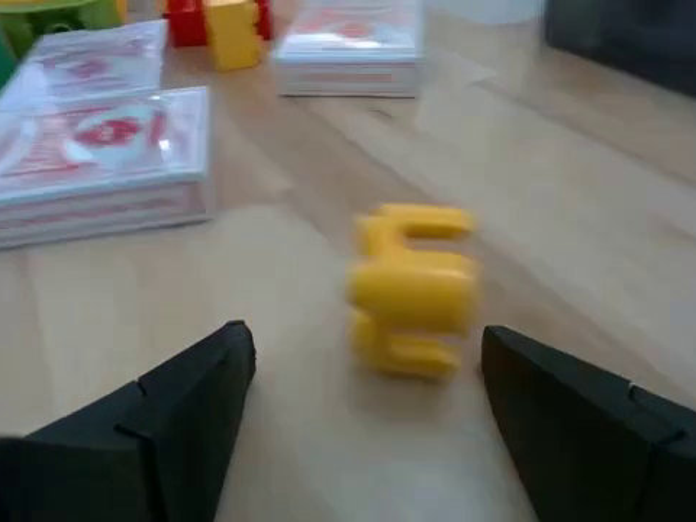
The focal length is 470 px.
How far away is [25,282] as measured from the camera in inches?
5.33

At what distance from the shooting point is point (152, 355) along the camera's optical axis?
116 millimetres

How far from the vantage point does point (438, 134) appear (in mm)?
194

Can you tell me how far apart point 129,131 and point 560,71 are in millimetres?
200

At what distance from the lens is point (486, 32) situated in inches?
10.88

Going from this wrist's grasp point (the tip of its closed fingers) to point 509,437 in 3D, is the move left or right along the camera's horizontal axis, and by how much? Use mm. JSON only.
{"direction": "right", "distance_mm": 27}

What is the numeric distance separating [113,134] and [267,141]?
0.191ft

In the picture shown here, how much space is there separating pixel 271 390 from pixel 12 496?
0.07m

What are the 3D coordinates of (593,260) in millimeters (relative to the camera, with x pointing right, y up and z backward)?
(70, 0, -139)

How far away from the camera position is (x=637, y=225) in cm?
15.0

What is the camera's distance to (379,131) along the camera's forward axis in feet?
0.65

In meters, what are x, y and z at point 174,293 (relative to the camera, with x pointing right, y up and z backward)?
(-0.049, -0.009, -0.131)

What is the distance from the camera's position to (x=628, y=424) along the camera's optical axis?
6.4cm

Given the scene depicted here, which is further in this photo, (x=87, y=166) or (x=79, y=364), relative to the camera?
(x=87, y=166)

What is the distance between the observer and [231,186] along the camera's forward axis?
17.0cm

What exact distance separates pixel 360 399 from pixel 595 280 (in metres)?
0.07

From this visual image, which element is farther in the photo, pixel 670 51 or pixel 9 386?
pixel 670 51

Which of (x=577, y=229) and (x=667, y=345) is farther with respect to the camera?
(x=577, y=229)

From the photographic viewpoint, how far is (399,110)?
20.9 cm

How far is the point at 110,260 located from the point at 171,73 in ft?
0.49

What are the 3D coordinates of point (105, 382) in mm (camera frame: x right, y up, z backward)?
(-59, -29, -110)

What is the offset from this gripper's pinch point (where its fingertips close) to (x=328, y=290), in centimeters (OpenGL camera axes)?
(-1.0, 1.1, -2.2)

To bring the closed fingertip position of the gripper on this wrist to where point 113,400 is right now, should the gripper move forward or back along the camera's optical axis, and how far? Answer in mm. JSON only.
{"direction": "back", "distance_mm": 43}

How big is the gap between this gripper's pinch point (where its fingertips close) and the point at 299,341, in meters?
0.02

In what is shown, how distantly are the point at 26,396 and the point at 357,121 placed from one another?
0.16 m

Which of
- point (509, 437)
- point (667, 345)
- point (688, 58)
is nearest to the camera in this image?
point (509, 437)

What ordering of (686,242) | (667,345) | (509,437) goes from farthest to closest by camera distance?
(686,242) → (667,345) → (509,437)
